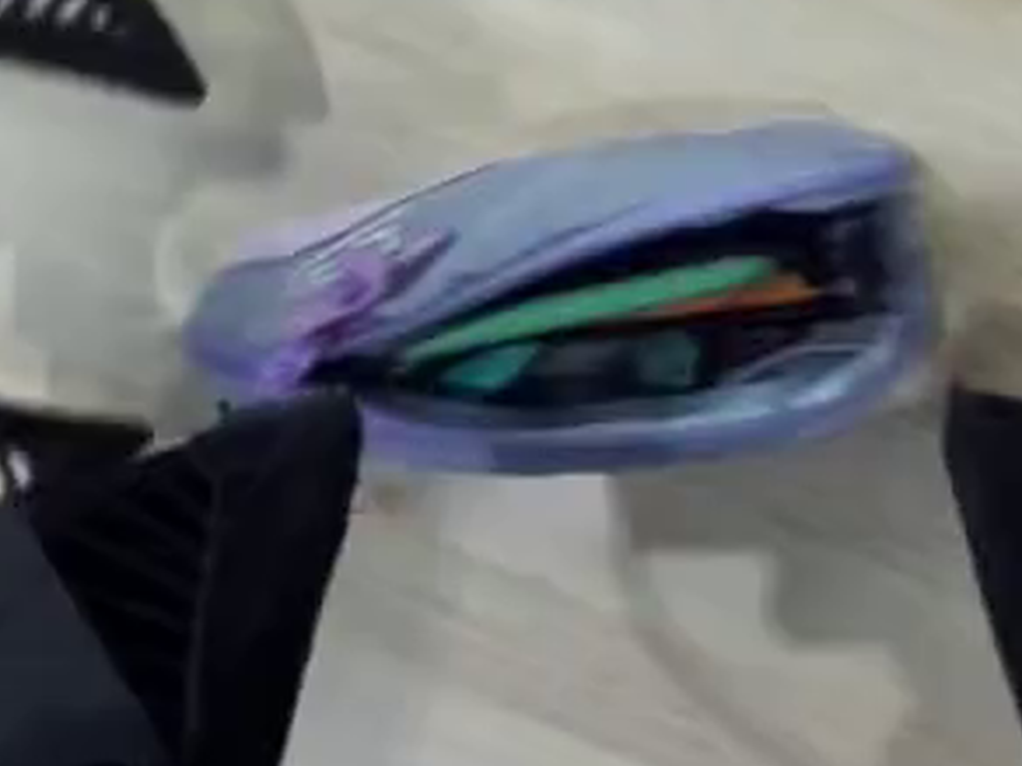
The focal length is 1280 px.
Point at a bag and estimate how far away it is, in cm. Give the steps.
Pixel: (635, 302)
Edge pixels: (196, 363), (924, 262)
Size in the image = √((924 − 196)² + (363 − 262)²) = 735 px
Actual size ≈ 20.6 cm
Depth = focal length × actual size ÷ size in the image = 1280 × 20.6 ÷ 735 = 35.9 cm
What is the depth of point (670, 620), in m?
0.417
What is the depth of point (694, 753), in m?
0.416
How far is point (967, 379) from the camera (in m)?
0.403
